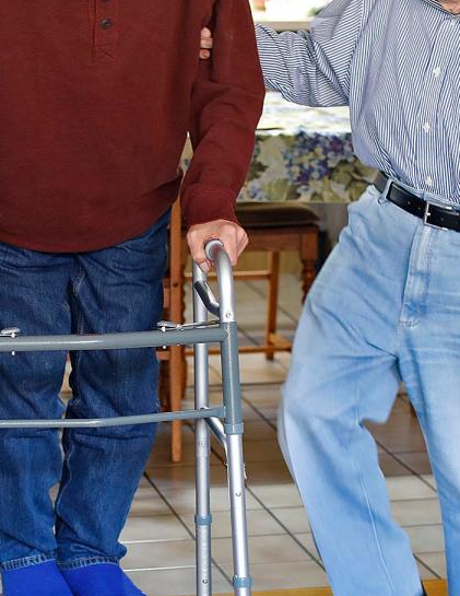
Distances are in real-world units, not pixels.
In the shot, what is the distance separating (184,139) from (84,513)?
27.4 inches

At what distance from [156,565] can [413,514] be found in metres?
0.70

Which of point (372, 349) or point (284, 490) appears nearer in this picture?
point (372, 349)

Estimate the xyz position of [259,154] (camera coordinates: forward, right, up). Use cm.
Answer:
(453, 8, 37)

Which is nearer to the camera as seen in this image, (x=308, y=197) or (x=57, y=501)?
(x=57, y=501)

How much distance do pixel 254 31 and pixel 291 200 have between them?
1688mm

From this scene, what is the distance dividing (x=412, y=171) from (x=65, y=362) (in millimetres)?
686

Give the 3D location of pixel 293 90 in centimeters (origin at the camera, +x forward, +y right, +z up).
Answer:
(314, 11, 37)

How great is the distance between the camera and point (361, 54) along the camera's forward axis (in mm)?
3005

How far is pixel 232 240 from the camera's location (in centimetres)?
267

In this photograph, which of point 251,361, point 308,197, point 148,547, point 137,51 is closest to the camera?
point 137,51

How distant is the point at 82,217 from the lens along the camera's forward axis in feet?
9.34

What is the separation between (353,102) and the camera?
3.05m

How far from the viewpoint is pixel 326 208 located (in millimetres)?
7400

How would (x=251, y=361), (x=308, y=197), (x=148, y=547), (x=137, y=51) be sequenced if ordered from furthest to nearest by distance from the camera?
(x=251, y=361)
(x=308, y=197)
(x=148, y=547)
(x=137, y=51)

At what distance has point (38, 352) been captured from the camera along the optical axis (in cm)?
295

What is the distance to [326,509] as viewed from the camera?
306cm

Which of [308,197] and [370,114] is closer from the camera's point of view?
[370,114]

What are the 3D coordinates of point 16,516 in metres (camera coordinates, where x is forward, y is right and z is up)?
(3.02, -0.38, -0.39)

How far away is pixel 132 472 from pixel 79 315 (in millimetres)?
307

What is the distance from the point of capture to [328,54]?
10.0 ft

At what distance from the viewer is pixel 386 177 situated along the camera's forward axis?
300cm

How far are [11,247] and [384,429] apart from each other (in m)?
2.03
